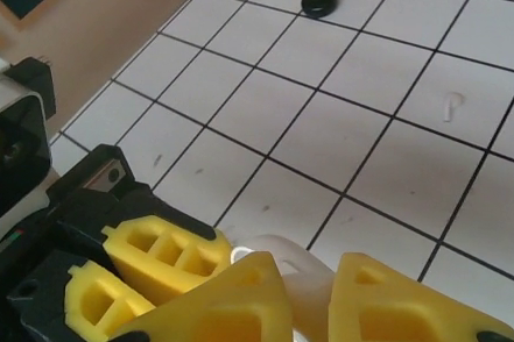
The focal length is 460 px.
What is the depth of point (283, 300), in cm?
7.2
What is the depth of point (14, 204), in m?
0.145
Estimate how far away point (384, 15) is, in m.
0.578
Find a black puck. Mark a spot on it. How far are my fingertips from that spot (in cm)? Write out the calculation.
Where the fingertips would meet: pixel (310, 283), depth ≈ 9.3 cm
Black puck: pixel (321, 4), depth ≈ 60.4 cm
Forward = object depth - fingertip depth = 60.4 - 9.3 = 51.1 cm
Right of the fingertips ≈ 2.5 cm
Down from the fingertips ≈ -17.9 cm
Straight-line distance = sqrt(forward^2 + right^2 + down^2) = sqrt(51.1^2 + 2.5^2 + (-17.9)^2) = 54.2 cm
